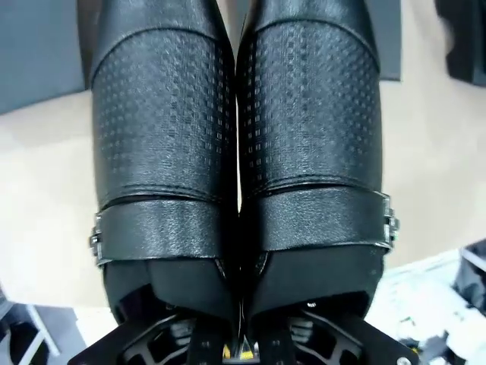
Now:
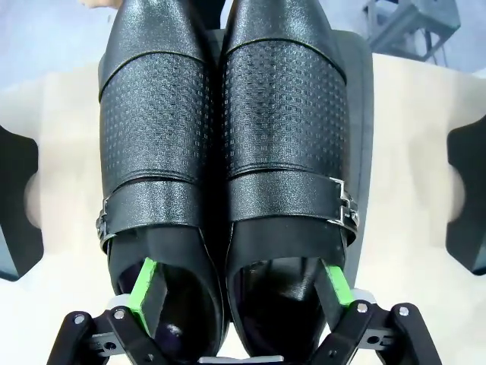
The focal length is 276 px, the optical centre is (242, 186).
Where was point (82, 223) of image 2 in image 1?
hidden
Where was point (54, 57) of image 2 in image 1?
out of view
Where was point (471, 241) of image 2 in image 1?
[465, 64]
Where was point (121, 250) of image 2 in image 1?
moved
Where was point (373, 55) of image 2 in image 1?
out of view
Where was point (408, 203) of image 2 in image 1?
[415, 35]
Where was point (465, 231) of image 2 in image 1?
[458, 59]
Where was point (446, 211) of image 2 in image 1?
[441, 49]
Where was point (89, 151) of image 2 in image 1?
out of view
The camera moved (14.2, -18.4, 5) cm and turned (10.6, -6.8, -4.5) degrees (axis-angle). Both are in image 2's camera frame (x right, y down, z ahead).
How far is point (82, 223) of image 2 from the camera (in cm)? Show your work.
Same point in image 1: hidden, so can't triangulate
Estimated depth ~ 30.6 cm
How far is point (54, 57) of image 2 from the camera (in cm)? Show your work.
Same point in image 1: out of view, so can't triangulate
Estimated depth ~ 100.1 cm
